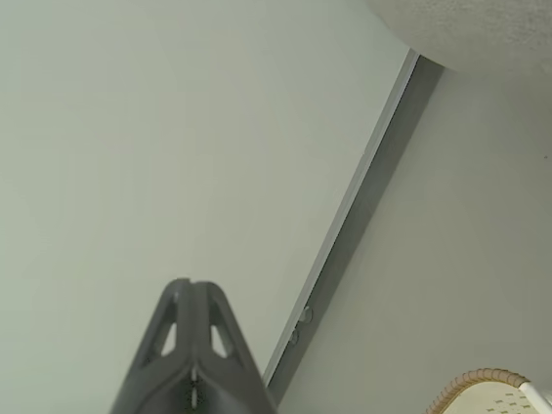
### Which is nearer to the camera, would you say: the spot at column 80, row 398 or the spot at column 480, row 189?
spot at column 480, row 189

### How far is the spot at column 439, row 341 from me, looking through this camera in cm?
69.5

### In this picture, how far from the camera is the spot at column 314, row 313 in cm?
98.6

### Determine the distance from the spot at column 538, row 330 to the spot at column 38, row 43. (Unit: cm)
70.7

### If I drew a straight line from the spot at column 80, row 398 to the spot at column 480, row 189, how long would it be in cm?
80.3

